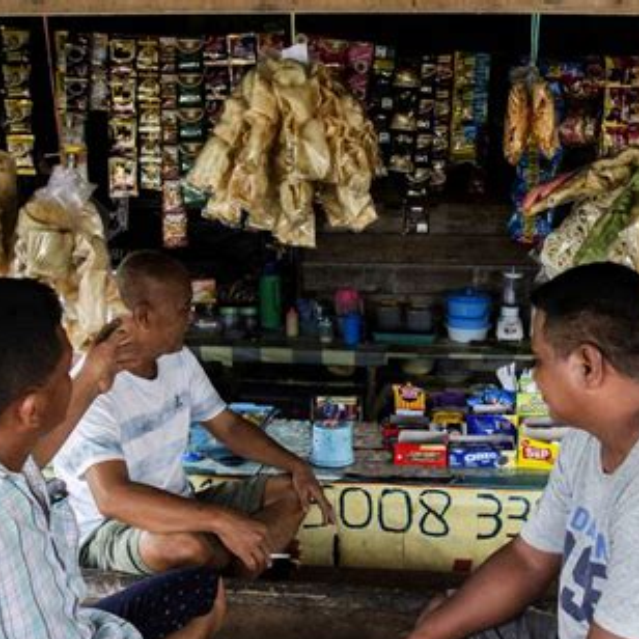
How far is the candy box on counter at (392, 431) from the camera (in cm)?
367.4
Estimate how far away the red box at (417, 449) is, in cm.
339.1
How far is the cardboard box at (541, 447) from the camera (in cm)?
335.2
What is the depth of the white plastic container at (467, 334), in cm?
542.2
